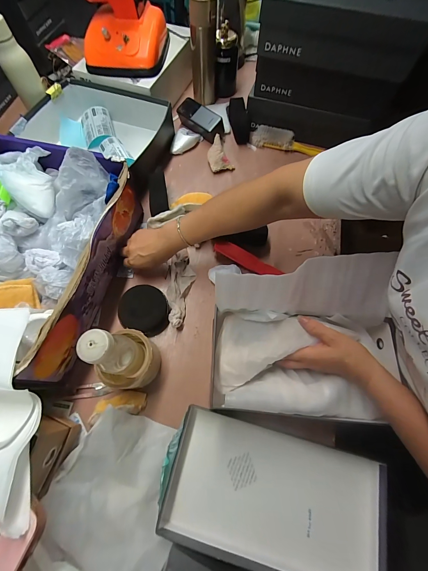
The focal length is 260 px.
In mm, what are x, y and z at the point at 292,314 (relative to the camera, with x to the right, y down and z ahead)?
(128, 45, 436)

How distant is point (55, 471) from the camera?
1.291 ft

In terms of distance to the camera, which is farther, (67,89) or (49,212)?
(67,89)

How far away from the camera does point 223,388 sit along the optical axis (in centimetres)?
42.7

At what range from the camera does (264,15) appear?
1.529 feet

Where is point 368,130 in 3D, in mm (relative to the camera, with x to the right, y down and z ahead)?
(370, -374, 613)

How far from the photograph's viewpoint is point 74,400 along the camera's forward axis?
1.510ft

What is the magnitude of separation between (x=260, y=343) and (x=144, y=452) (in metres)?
0.248

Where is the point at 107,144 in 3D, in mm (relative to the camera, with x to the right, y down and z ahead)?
(-258, -344, 611)

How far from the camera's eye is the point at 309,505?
0.414 metres

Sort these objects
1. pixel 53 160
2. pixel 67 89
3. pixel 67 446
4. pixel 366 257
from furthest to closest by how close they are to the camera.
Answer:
pixel 67 89 → pixel 53 160 → pixel 67 446 → pixel 366 257

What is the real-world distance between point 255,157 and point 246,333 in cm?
48.1

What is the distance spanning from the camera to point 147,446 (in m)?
0.427

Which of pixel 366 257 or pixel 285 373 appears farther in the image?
pixel 285 373

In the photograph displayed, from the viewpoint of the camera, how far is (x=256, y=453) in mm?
438

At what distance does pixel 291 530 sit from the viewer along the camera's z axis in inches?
15.86

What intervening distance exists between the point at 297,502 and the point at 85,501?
0.313 m

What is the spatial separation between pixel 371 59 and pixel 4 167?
0.718 meters

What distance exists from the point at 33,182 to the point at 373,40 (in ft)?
2.243

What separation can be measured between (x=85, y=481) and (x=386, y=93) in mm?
880

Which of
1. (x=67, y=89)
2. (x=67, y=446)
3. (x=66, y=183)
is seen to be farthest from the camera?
(x=67, y=89)

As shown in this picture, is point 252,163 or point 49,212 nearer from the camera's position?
point 49,212

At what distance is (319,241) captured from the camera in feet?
1.884
